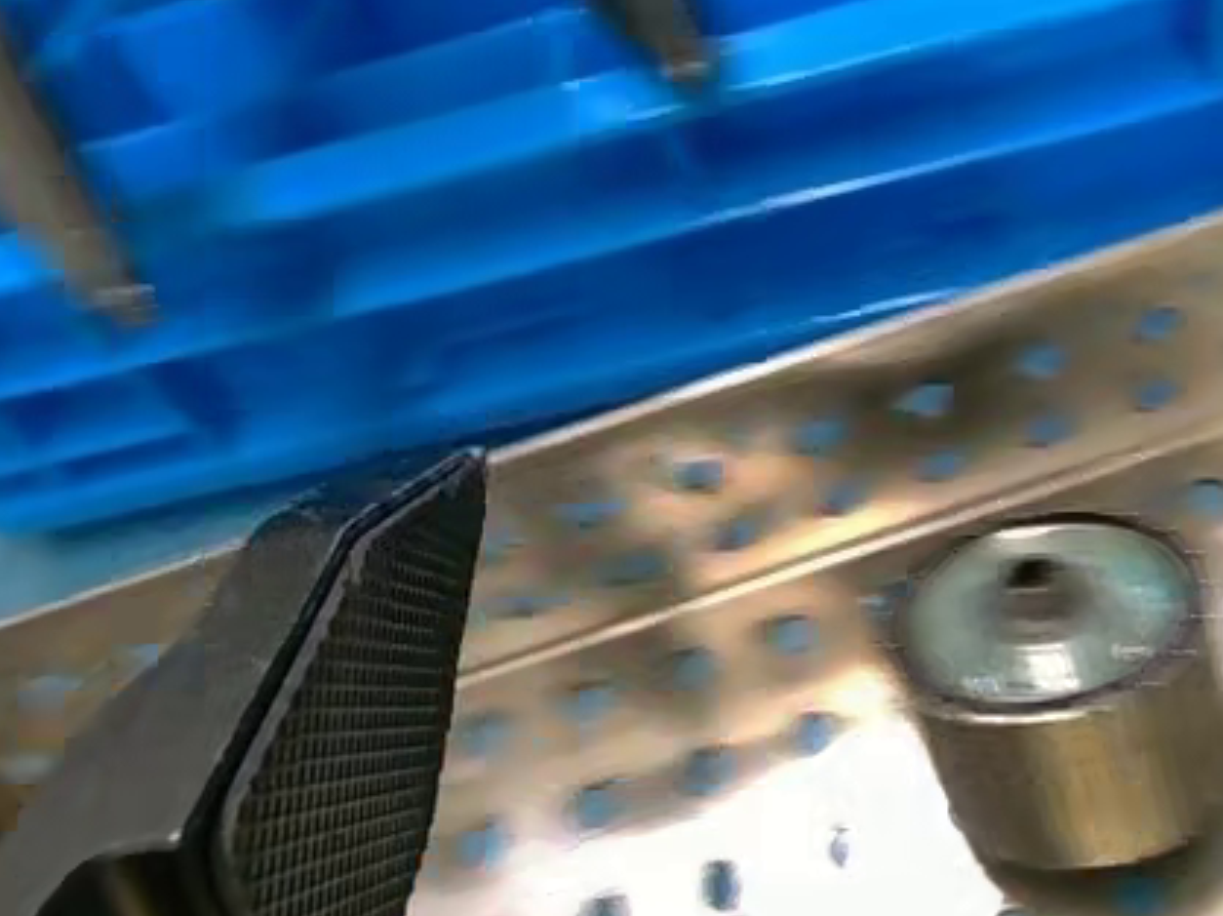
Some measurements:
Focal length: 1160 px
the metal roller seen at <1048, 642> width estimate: 0.027m
